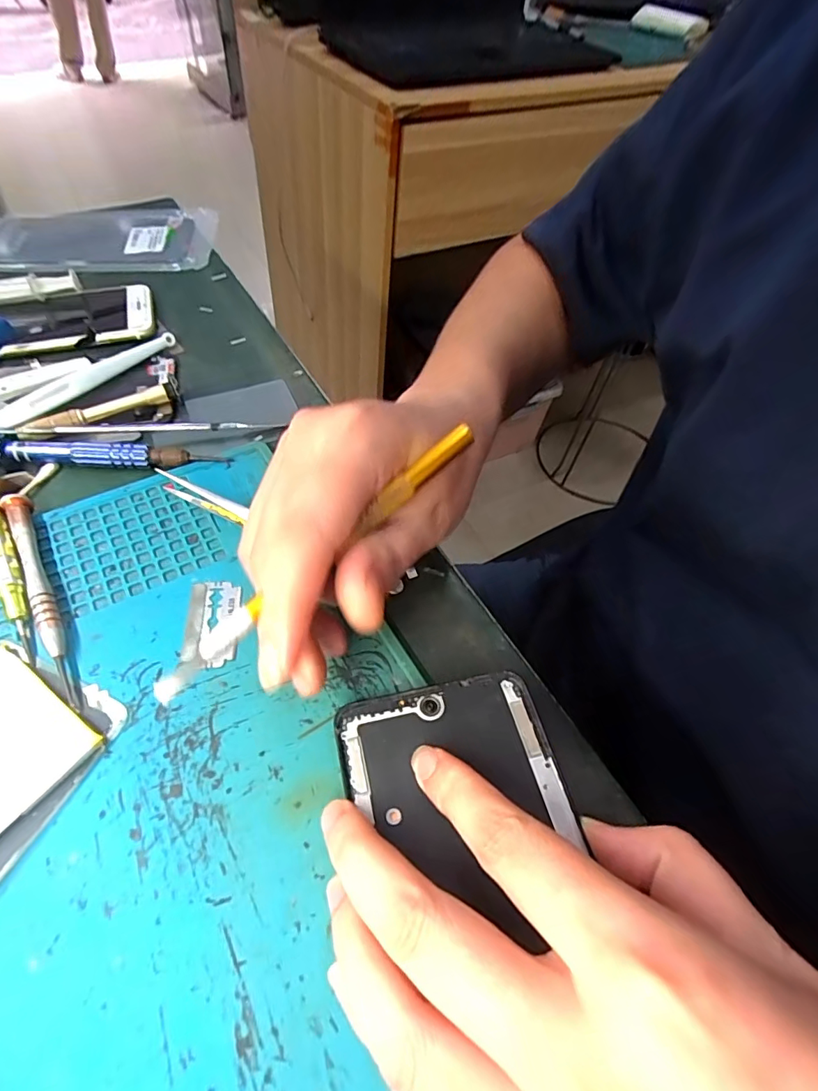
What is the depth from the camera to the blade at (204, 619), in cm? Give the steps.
Opposite edges: (221, 580), (209, 665)
Physical size across the view ≈ 3.7 cm
Apparent size = √((221 - 209)² + (665 - 580)²) = 86 px
Focal length ≈ 500 px
Distance from the camera = focal length × physical size / apparent size = 500 × 3.7 / 86 = 21.5 cm
